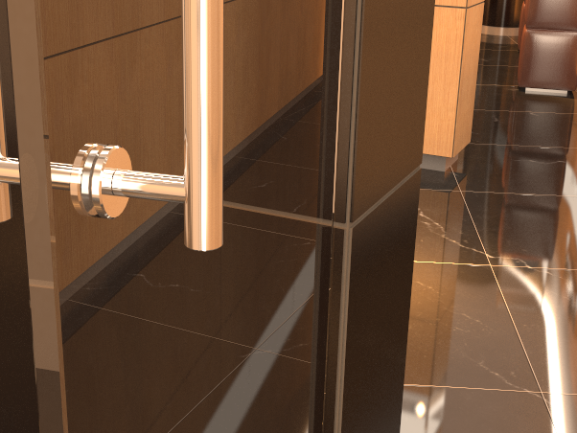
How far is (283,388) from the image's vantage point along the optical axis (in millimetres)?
1141

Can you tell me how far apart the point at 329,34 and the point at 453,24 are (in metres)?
3.55

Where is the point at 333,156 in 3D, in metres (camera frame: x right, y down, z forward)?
(0.07, -0.09, 1.31)

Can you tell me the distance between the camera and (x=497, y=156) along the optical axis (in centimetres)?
521

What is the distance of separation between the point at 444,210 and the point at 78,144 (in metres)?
3.86

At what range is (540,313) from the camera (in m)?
3.20

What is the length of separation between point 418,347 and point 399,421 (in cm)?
104

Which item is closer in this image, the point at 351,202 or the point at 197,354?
the point at 197,354

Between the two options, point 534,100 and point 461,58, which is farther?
point 534,100

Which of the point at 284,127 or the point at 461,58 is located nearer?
the point at 284,127

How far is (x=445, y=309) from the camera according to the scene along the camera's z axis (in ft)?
10.5

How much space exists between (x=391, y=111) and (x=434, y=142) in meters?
3.39

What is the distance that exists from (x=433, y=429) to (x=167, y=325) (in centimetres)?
194

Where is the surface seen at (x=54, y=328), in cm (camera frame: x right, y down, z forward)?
(-14, 7, 51)

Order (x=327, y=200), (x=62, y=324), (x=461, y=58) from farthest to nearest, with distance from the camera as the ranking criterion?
(x=461, y=58)
(x=327, y=200)
(x=62, y=324)

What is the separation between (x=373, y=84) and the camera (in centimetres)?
136

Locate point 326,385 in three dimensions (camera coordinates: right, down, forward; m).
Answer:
(0.07, 0.29, 1.49)

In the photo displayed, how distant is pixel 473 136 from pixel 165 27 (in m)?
5.23

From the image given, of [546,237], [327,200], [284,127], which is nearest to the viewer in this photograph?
[284,127]

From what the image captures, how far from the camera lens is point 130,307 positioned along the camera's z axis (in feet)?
1.99

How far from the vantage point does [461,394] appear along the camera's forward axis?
8.71 feet

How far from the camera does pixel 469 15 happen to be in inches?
179

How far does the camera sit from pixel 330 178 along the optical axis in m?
1.31
